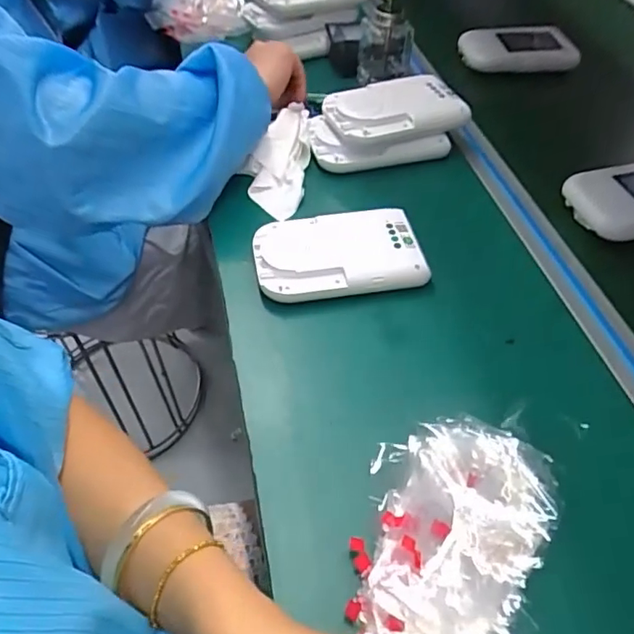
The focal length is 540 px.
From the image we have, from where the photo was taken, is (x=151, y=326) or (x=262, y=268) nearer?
(x=262, y=268)

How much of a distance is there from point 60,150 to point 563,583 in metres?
0.552

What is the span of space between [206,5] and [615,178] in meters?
0.629

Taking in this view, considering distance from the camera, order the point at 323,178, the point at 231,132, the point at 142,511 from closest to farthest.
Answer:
the point at 142,511 → the point at 231,132 → the point at 323,178

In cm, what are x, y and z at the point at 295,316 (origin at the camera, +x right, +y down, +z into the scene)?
(-1.9, 0.0, 48.8)

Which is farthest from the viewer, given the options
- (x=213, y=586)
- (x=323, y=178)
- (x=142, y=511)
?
(x=323, y=178)

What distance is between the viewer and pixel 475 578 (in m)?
0.316

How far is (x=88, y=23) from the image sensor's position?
0.994m

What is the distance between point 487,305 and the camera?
1.548 feet

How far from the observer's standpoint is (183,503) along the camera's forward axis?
296mm

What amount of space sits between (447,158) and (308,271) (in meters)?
0.246

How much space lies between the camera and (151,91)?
1.594ft

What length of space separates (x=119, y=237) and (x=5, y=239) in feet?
0.461

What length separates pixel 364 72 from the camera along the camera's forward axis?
719mm

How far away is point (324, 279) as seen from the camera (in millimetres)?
475

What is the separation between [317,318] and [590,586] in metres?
0.324

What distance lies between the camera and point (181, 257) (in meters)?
0.832

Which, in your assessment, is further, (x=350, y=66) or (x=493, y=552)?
(x=350, y=66)

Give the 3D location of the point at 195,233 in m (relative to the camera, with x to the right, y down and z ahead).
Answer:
(-0.193, -0.133, 0.858)

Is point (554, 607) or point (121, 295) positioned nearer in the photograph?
point (554, 607)

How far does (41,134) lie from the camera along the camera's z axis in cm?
42.4

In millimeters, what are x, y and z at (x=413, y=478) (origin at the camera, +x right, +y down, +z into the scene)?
(64, 107, 359)

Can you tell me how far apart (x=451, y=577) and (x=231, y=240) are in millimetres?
348
